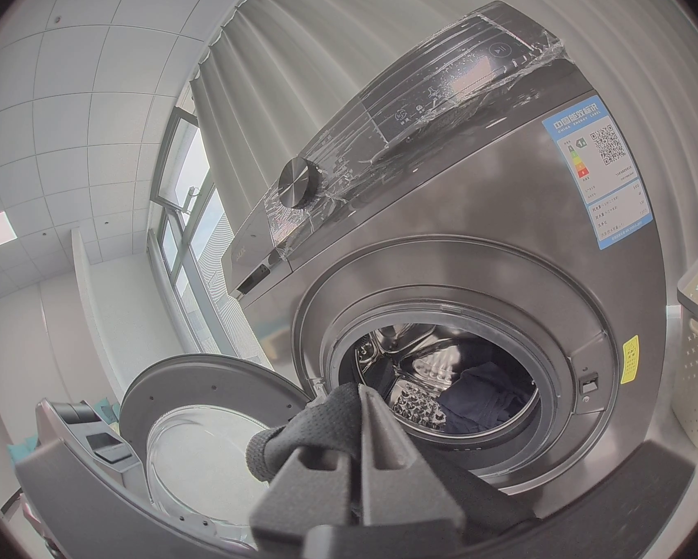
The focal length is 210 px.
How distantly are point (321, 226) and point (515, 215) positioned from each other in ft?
0.611

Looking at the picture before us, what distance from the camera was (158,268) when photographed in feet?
8.909

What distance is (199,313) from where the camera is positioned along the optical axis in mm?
2415

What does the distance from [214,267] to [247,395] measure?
87.21 inches

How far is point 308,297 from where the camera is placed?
0.944ft

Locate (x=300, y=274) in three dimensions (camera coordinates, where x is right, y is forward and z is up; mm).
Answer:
(-64, 276, 6)

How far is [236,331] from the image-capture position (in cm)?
213.0

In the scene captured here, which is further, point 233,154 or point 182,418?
point 233,154

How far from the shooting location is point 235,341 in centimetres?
219.8

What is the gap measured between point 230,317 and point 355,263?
2337mm

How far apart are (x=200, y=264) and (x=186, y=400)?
2.559 metres

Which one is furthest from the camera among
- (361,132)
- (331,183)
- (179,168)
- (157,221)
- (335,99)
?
(157,221)

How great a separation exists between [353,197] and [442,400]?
0.488 meters

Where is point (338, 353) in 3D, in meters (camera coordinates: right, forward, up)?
(-0.014, 0.290, -0.104)

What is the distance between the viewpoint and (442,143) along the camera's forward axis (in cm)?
14.5

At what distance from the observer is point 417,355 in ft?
1.873

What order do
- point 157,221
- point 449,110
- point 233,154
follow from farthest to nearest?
1. point 157,221
2. point 233,154
3. point 449,110

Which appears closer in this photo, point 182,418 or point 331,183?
point 331,183

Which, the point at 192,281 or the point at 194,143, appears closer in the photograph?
the point at 194,143

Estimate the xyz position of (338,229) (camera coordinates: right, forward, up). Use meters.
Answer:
(-0.011, 0.221, 0.053)

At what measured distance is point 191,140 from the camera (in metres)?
1.686

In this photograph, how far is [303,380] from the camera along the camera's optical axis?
36.6 centimetres

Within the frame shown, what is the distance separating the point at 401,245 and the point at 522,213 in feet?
0.360
